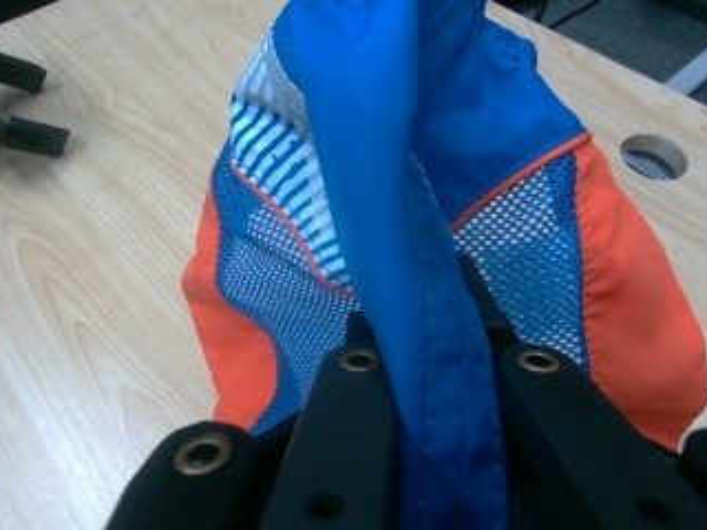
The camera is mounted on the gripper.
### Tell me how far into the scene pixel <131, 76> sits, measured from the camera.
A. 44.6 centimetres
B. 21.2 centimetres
A

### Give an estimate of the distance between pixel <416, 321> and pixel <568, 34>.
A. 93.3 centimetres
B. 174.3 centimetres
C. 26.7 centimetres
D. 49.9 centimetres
B

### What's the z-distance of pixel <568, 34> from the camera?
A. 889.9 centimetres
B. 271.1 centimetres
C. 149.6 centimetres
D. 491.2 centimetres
C

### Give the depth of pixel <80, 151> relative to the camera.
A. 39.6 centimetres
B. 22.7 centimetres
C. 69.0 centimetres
A

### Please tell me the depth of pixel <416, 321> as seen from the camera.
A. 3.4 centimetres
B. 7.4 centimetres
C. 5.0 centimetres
B

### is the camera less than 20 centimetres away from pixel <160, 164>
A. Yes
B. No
B

